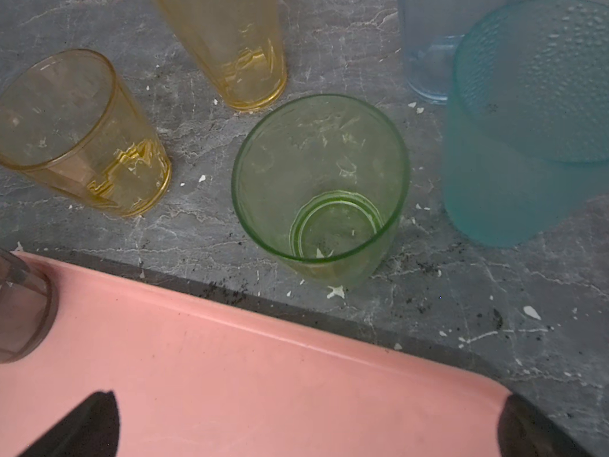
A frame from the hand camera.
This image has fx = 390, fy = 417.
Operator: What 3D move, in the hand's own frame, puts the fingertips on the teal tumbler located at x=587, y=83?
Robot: 13.4 cm right; 4.7 cm up; 11.9 cm forward
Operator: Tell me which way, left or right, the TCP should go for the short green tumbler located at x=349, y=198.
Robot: Right
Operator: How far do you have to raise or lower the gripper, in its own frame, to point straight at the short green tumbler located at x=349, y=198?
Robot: 3.8 cm down
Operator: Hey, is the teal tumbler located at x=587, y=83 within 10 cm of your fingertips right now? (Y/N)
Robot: N
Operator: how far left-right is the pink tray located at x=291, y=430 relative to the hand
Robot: 0.7 cm left
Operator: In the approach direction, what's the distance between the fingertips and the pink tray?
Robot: 7.4 cm
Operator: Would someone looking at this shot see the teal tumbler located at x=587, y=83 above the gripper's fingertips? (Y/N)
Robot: Y
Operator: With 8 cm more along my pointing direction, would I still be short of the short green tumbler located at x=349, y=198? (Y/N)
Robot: Y
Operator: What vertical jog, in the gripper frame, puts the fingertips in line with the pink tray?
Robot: 12.1 cm down
